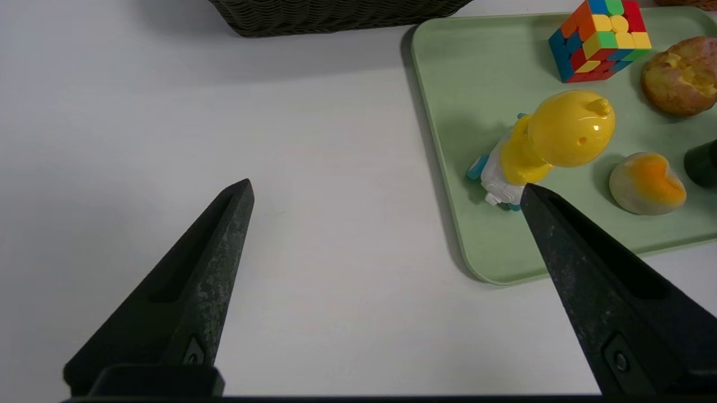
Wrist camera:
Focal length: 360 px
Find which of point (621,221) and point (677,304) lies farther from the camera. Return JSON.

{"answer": "point (621,221)"}

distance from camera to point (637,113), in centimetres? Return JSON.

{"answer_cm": 38.3}

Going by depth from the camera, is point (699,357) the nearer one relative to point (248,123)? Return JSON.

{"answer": true}

